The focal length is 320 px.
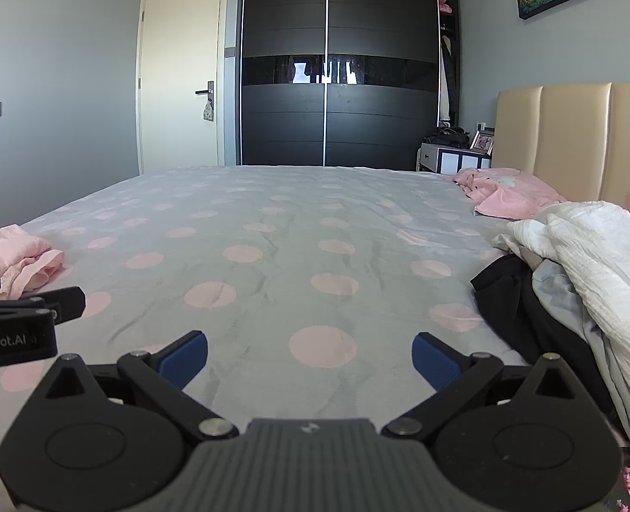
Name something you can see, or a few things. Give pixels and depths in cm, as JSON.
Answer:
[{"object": "pink pillow", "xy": [505, 192], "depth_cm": 92.6}, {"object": "beige headboard", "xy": [574, 141], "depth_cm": 85.4}]

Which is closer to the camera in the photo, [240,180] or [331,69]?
[240,180]

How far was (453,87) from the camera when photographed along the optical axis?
2.172 m

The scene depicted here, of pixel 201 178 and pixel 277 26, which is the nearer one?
pixel 201 178

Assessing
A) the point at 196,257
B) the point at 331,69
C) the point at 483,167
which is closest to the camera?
the point at 196,257

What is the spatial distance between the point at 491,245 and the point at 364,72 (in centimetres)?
208.9

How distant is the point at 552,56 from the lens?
3.187 feet

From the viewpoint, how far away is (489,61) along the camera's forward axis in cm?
161.8

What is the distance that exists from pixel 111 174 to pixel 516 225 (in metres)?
2.666

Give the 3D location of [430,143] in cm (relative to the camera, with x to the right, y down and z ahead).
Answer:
(83.3, -81.6, 212.8)

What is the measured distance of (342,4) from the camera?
196.6 cm

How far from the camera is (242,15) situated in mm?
2041

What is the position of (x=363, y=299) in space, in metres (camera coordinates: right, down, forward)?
(0.066, 0.059, 0.435)

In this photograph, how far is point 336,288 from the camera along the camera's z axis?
464mm

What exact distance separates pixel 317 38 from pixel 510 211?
207.1 cm

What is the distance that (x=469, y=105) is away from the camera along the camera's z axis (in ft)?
6.666

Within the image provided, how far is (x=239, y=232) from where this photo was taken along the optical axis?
2.196 ft

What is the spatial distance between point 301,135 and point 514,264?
87.31 inches
